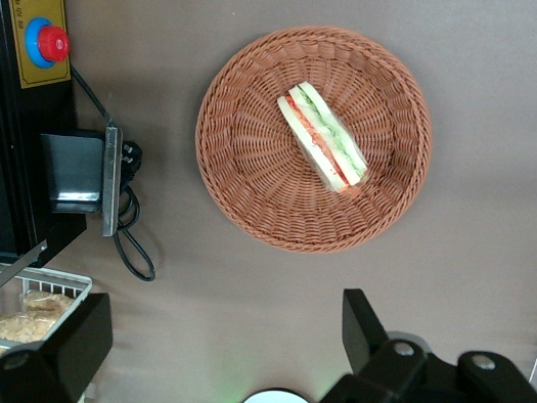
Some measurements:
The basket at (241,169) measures 29.2 cm across.
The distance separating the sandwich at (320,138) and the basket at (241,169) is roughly 15.8 cm.
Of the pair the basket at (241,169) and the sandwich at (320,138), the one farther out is the basket.
